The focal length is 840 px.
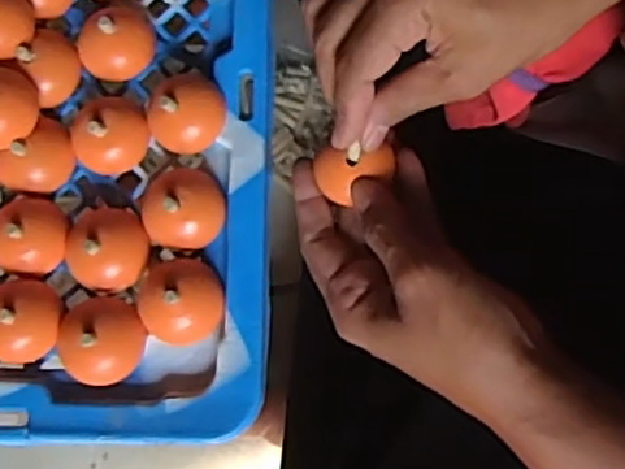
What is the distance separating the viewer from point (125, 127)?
0.393 meters

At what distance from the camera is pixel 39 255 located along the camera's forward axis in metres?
0.396

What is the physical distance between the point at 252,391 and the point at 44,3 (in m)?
0.217

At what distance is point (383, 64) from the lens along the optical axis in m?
0.332

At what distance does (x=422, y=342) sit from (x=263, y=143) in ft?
0.389

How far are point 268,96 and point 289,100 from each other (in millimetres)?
166

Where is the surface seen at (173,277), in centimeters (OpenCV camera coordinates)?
(-6.2, 1.9, 37.9)

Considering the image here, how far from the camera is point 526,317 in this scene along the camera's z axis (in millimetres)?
371

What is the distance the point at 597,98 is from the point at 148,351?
280 millimetres

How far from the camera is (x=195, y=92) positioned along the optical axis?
39.0 cm

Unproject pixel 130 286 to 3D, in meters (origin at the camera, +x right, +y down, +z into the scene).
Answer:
(-0.085, 0.024, 0.396)

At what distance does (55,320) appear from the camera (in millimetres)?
390

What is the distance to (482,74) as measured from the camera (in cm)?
34.1

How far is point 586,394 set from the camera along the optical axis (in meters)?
0.349

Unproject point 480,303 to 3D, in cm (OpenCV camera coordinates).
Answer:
(6.9, 2.8, 34.7)

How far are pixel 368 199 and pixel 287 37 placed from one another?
19.8 centimetres

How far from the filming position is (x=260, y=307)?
15.21 inches

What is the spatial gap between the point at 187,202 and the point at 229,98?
0.054 m
